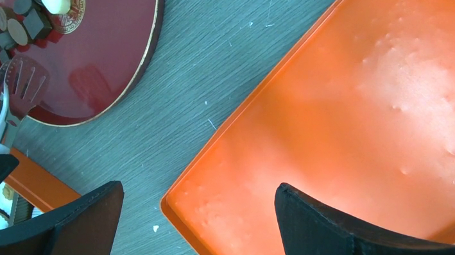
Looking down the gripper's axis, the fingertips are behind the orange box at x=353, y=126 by 9.4 centimetres.
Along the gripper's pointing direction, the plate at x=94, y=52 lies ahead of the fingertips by 23.0 centimetres.
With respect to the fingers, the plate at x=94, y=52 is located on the left.
